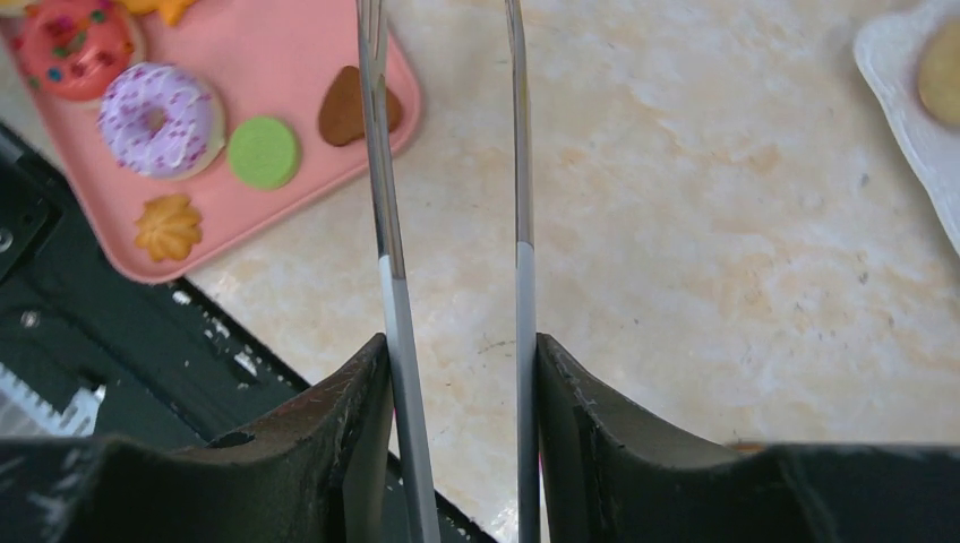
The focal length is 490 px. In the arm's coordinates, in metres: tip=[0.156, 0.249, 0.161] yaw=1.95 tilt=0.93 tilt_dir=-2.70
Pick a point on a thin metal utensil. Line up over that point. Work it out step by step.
Thin metal utensil: pixel (404, 364)
Where the gripper would land: (492, 323)
Error right in the picture ≈ -0.014 m
Error up in the picture ≈ -0.005 m
Picture right, in the arm's axes = (cos(yaw), sin(yaw)) = (cos(1.95), sin(1.95)) = (-0.370, 0.929)
Picture up, in the arm's axes = (-sin(yaw), cos(yaw)) = (-0.929, -0.370)
Move = error right × picture right + error up × picture up = -0.014 × (-0.370, 0.929) + (-0.005) × (-0.929, -0.370) = (0.010, -0.011) m
Target = tip + move = (0.156, 0.249) + (0.010, -0.011) = (0.166, 0.238) m
Distance to move = √(0.010² + (-0.011)²) = 0.015 m
Lined up before the move (within 0.02 m)? 0.015 < 0.02, so yes
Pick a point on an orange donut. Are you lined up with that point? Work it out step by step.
Orange donut: pixel (78, 45)
Where the gripper would land: (492, 323)
Error right in the picture ≈ -0.243 m
Error up in the picture ≈ 0.161 m
Picture right, in the arm's axes = (cos(yaw), sin(yaw)) = (cos(1.95), sin(1.95)) = (-0.370, 0.929)
Picture up, in the arm's axes = (-sin(yaw), cos(yaw)) = (-0.929, -0.370)
Move = error right × picture right + error up × picture up = -0.243 × (-0.370, 0.929) + 0.161 × (-0.929, -0.370) = (-0.060, -0.285) m
Target = tip + move = (0.156, 0.249) + (-0.060, -0.285) = (0.096, -0.036) m
Distance to move = √((-0.060)² + (-0.285)²) = 0.291 m
Lined up (within 0.02 m)? 0.291 ≥ 0.02, so no
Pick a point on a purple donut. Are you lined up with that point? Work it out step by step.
Purple donut: pixel (161, 112)
Where the gripper would land: (492, 323)
Error right in the picture ≈ -0.192 m
Error up in the picture ≈ 0.122 m
Picture right, in the arm's axes = (cos(yaw), sin(yaw)) = (cos(1.95), sin(1.95)) = (-0.370, 0.929)
Picture up, in the arm's axes = (-sin(yaw), cos(yaw)) = (-0.929, -0.370)
Move = error right × picture right + error up × picture up = -0.192 × (-0.370, 0.929) + 0.122 × (-0.929, -0.370) = (-0.042, -0.224) m
Target = tip + move = (0.156, 0.249) + (-0.042, -0.224) = (0.114, 0.025) m
Distance to move = √((-0.042)² + (-0.224)²) = 0.228 m
Lined up (within 0.02 m)? 0.228 ≥ 0.02, so no
